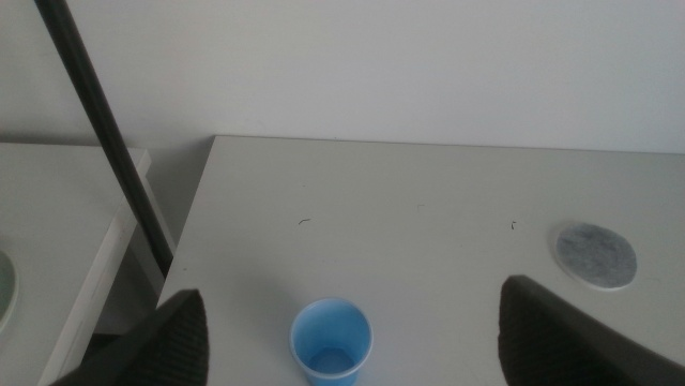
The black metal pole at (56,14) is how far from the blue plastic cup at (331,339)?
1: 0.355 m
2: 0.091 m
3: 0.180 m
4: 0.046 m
1: 0.355 m
